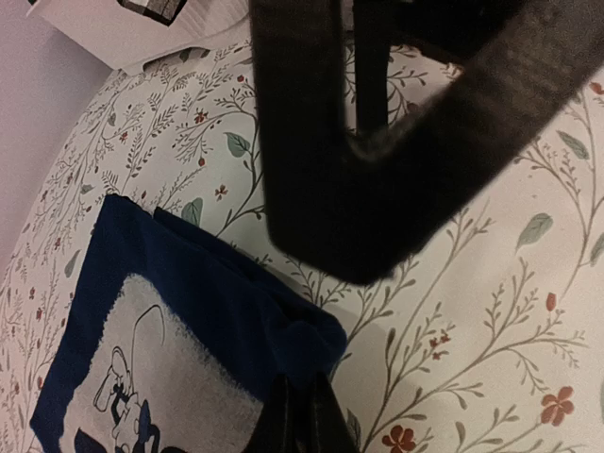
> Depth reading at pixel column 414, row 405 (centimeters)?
roughly 12.0 cm
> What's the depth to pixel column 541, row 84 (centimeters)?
roughly 2.5 cm
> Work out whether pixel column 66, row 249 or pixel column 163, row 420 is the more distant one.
pixel column 66, row 249
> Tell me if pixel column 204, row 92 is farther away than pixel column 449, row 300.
yes
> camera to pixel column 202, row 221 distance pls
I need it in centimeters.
roughly 20.5 cm
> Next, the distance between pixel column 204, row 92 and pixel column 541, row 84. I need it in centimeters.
roughly 28.6 cm
